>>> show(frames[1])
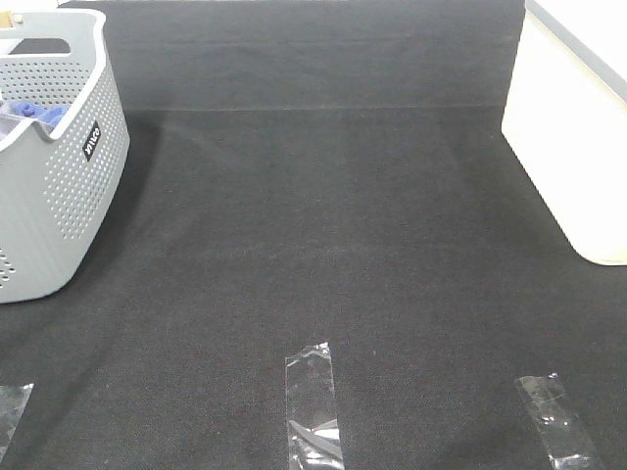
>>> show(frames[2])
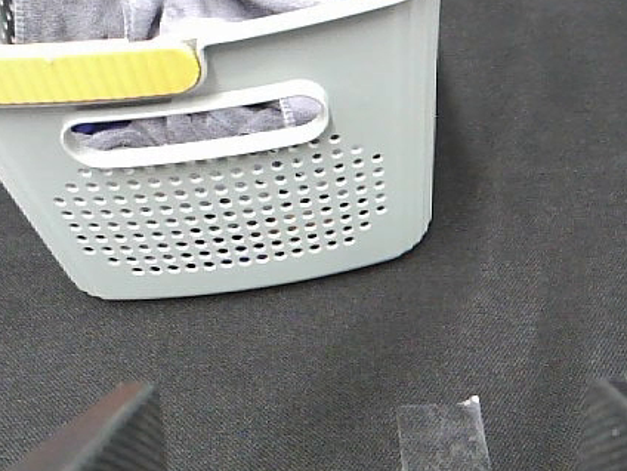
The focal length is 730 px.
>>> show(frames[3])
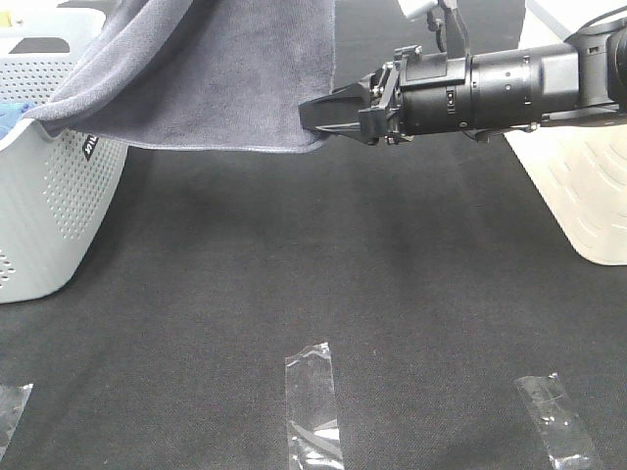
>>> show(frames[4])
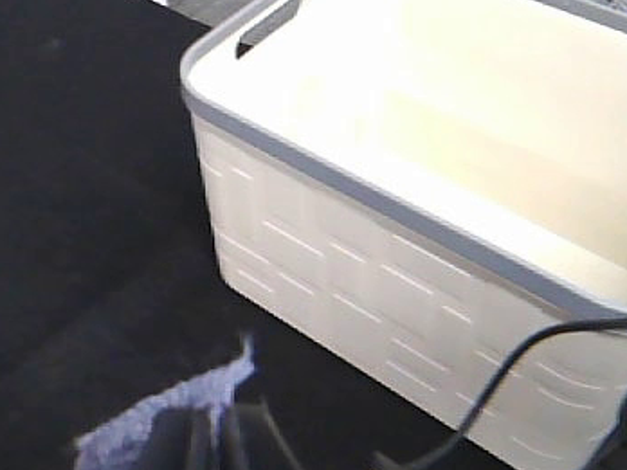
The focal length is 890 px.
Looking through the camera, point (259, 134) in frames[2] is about 34.6cm away.
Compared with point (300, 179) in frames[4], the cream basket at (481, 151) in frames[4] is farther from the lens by 19.8cm.
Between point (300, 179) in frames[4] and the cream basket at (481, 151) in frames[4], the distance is 25.1cm.
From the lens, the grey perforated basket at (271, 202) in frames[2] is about 38.6cm away.
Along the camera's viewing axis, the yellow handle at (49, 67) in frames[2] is 30.9cm out.
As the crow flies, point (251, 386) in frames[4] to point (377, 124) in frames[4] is 28.8cm.
